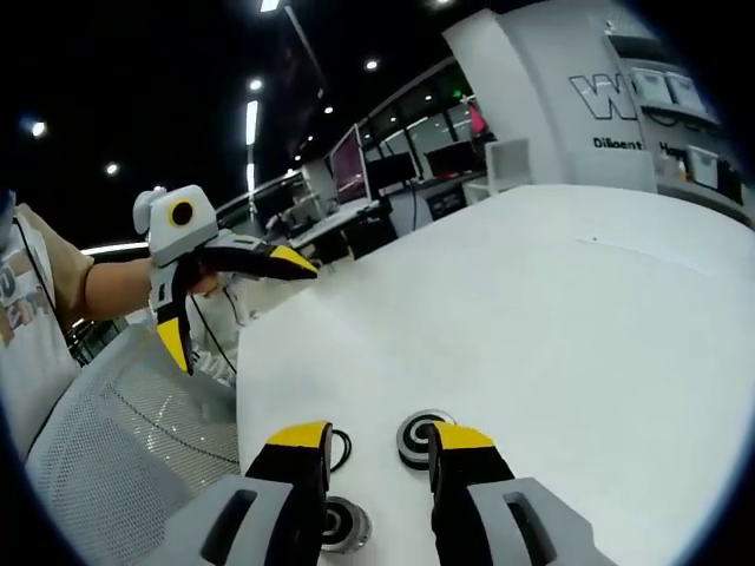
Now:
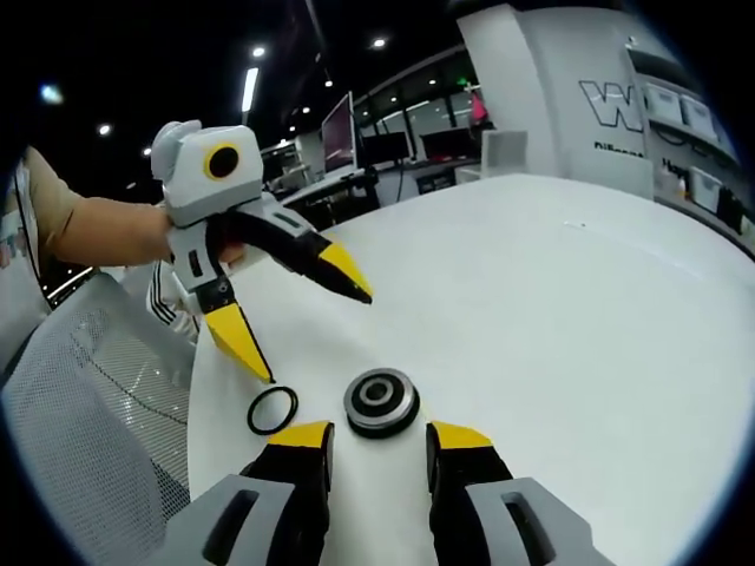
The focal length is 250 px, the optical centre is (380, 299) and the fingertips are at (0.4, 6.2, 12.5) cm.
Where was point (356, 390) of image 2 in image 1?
[407, 429]
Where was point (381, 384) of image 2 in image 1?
[427, 424]
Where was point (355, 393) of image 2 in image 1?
[406, 431]
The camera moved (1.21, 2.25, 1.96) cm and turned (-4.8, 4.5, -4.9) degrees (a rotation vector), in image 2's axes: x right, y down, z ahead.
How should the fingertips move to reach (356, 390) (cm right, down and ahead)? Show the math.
Match in image 1: (407, 429)
Lens distortion: too large to triangulate
Depth ≈ 14.1 cm
Right of the camera ≈ -1.4 cm
Down from the camera ≈ 5.4 cm
From the fingertips = (right, down, depth) - fingertips = (-1.4, 5.4, 14.1) - (0.4, 6.2, 12.5) = (-1.8, -0.8, 1.6) cm
Between the fingers? no
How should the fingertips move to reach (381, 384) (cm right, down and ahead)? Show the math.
Match in image 1: (427, 424)
Lens distortion: too large to triangulate
Depth ≈ 13.9 cm
Right of the camera ≈ 0.1 cm
Down from the camera ≈ 5.0 cm
From the fingertips = (right, down, depth) - fingertips = (0.1, 5.0, 13.9) - (0.4, 6.2, 12.5) = (-0.3, -1.2, 1.4) cm
Between the fingers? maybe
